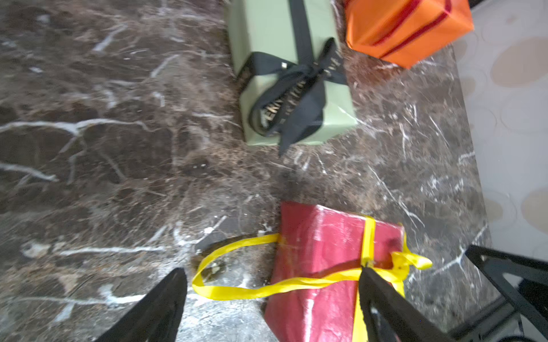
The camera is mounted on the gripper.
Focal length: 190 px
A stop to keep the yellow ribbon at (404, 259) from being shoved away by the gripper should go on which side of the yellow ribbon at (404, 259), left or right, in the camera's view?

right

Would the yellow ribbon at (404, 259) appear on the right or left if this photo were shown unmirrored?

right

